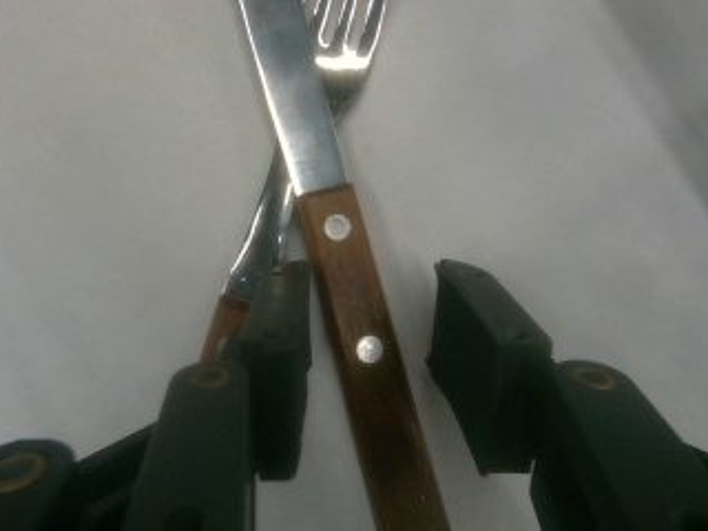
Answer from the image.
Prompt: I'm trying to figure out if the fork seen at (x=337, y=43) or the knife handle seen at (x=348, y=266) is closer to the camera. Which?
A. the knife handle B. the fork
Response: A

Prompt: Please tell me whether the spot at (x=346, y=290) or the spot at (x=618, y=198) is farther from the camera.
A. the spot at (x=618, y=198) B. the spot at (x=346, y=290)
Response: A

Prompt: In the actual world, the knife handle seen at (x=348, y=266) is how far from the fork seen at (x=337, y=43)?
A. 5.9 centimetres B. 27.0 centimetres C. 12.7 centimetres
Response: A

Prompt: distance camera the spot at (x=299, y=138)
A. 11.6 centimetres B. 22.7 centimetres
Response: A

Prompt: how far away is the spot at (x=169, y=144) from the camera in this shot
A. 17.1 centimetres B. 11.8 centimetres
Response: B

Prompt: From the camera, how far is the spot at (x=344, y=180)?
A. 5.6 centimetres B. 8.0 centimetres C. 3.9 centimetres D. 11.6 centimetres
Response: D

Prompt: What's the depth to the spot at (x=521, y=259)?
A. 72.2 centimetres B. 39.6 centimetres C. 21.7 centimetres D. 11.9 centimetres
Response: D

Prompt: Camera distance of the spot at (x=673, y=324)?
A. 6.1 centimetres B. 11.9 centimetres C. 3.1 centimetres
Response: B

